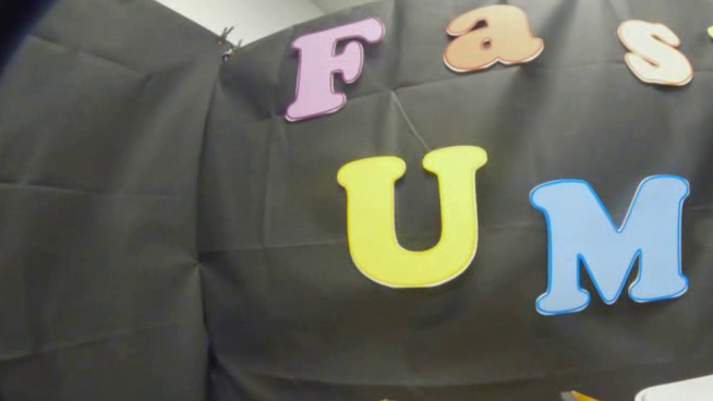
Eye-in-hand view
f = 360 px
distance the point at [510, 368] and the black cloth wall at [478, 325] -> 143 mm.
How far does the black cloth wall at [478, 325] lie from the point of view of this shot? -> 697 mm.
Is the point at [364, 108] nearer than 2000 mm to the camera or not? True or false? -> True.
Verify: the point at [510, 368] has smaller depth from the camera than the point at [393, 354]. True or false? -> True.
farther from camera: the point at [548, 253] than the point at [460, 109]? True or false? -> False.
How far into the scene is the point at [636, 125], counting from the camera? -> 634 mm.
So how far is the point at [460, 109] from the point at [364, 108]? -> 264 mm.
